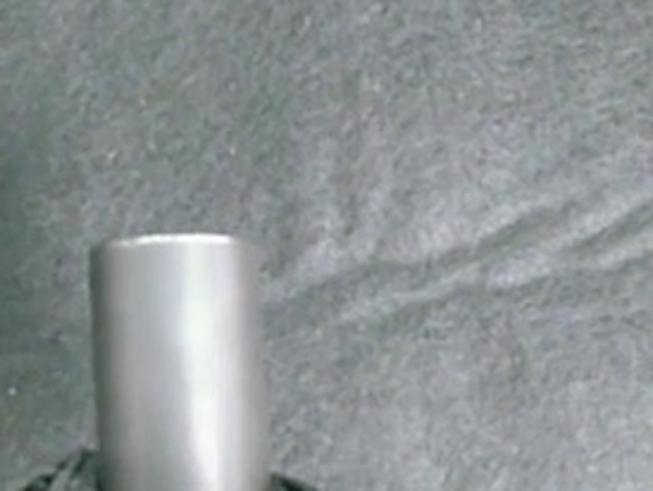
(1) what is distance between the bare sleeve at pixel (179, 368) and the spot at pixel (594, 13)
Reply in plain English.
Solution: Close to 9.5 centimeters.
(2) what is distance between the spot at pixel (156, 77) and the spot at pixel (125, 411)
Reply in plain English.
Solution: Close to 6.6 centimeters.
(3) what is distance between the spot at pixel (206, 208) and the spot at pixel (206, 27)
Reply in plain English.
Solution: Close to 2.8 centimeters.
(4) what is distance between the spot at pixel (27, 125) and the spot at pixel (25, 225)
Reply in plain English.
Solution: Close to 1.6 centimeters.
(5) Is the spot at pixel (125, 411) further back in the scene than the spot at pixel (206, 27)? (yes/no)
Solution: No
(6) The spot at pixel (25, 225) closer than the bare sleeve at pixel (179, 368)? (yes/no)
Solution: No
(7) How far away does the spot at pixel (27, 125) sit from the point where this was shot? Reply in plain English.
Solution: Depth: 16.8 centimeters.
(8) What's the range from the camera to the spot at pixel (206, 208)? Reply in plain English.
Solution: 17.0 centimeters.
